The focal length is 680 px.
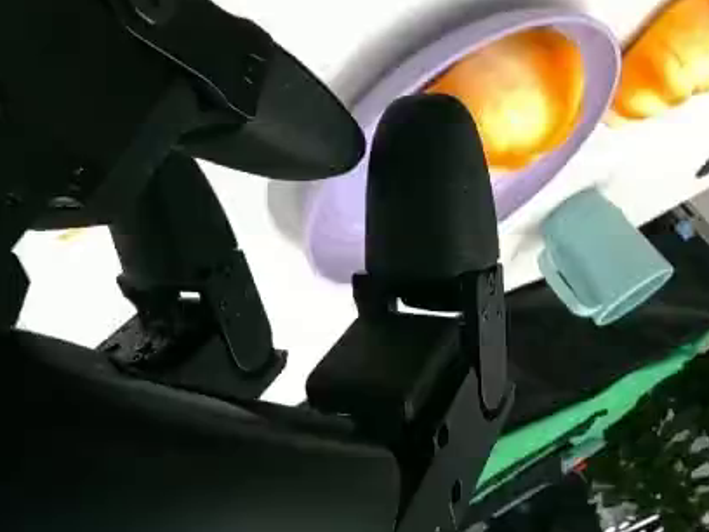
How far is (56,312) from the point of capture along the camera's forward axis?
329mm

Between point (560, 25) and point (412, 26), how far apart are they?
0.067m

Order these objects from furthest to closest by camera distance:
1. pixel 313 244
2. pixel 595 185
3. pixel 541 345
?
pixel 541 345 > pixel 595 185 > pixel 313 244

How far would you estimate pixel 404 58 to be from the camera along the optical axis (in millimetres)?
302

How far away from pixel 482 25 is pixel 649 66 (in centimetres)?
15.8

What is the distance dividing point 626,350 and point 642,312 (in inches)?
3.34

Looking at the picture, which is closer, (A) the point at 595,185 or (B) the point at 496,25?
(B) the point at 496,25

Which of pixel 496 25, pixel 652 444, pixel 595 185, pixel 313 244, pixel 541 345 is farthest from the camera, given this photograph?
pixel 652 444

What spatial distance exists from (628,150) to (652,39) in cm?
16.3

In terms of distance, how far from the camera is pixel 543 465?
1.406 meters

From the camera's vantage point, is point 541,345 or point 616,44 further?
point 541,345

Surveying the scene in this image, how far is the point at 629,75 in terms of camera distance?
0.394 meters

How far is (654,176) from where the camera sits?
0.625 metres

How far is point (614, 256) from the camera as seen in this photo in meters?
0.527

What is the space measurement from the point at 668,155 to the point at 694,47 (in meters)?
0.245

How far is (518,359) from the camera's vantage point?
1.021 m

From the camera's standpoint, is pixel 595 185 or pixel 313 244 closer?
pixel 313 244

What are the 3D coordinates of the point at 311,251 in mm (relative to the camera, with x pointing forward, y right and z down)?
(344, -21, -7)

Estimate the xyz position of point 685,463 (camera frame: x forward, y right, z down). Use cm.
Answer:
(364.6, 186.9, 111.7)

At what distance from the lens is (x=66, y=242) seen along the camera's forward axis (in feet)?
0.945

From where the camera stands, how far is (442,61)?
0.272 meters

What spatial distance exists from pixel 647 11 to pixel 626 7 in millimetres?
23

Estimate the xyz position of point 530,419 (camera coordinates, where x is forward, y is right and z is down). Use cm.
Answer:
(98.0, 26.1, 22.8)
